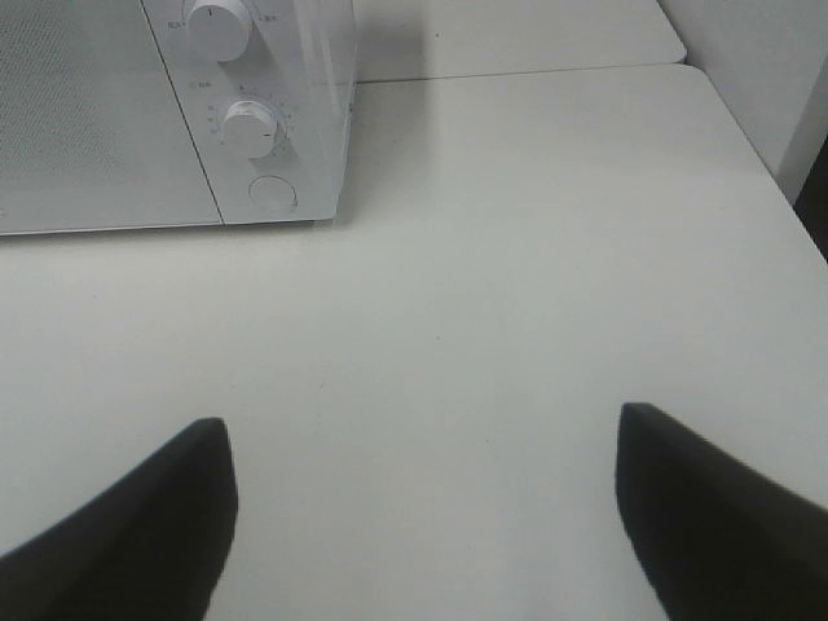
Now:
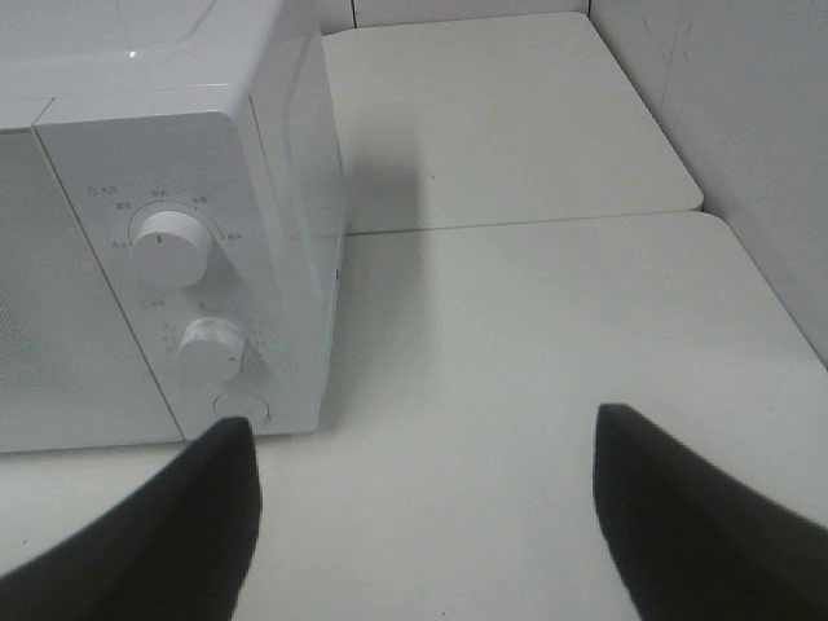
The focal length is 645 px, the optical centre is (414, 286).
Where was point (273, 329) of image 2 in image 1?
[300, 114]
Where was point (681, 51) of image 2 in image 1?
out of view
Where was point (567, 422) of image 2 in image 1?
[548, 221]
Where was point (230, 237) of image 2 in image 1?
[267, 19]
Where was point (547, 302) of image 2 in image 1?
[538, 135]
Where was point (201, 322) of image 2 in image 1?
[241, 103]
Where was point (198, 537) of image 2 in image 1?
on the gripper
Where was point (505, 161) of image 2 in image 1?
[506, 23]
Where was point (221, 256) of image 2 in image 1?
[259, 38]
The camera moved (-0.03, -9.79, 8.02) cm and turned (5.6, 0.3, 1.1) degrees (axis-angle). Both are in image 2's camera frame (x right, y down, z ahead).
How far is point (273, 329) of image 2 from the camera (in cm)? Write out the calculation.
Match in image 1: (300, 114)
Lens distortion: small
Without the rotation = (300, 114) rotated by (-5.6, -0.3, -1.1) degrees = (296, 182)
Parallax in y = 182 - 329 = -147 px
Pixels from centre = 182 - 286 = -104 px
Depth = (focal length * move down - pixels from centre * move ahead) / parallax = (645 * (-9.79) - (-104) * 8.02) / (-147) = (-6314.55 - (-834.08)) / (-147) = -5480.47 / (-147) = 37.3 cm
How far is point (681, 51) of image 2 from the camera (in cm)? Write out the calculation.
Match in image 1: out of view, so can't triangulate
Depth by eye ~ 68.2 cm
